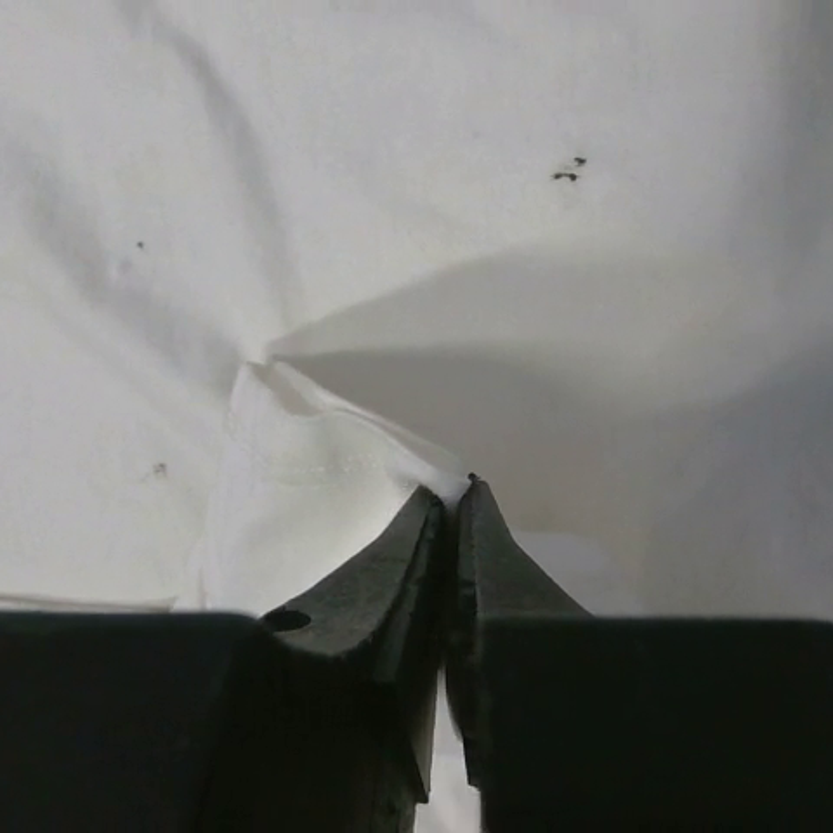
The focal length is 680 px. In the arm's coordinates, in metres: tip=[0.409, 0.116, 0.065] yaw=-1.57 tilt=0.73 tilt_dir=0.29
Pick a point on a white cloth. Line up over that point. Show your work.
White cloth: pixel (667, 261)
Spot straight below the gripper: (507, 446)
Error right in the image ≈ 0.043 m
Error up in the image ≈ 0.052 m
Image right, in the arm's axes = (cos(yaw), sin(yaw)) = (cos(-1.57), sin(-1.57)) = (0.001, -1.000)
Image up, in the arm's axes = (-sin(yaw), cos(yaw)) = (1.000, 0.001)
Move = error right × image right + error up × image up = 0.043 × (0.001, -1.000) + 0.052 × (1.000, 0.001) = (0.052, -0.043) m
Target = tip + move = (0.409, 0.116) + (0.052, -0.043) = (0.461, 0.073) m
Distance to move = √(0.052² + (-0.043)²) = 0.067 m
Lined up before the move (within 0.02 m)? 0.067 ≥ 0.02, so no
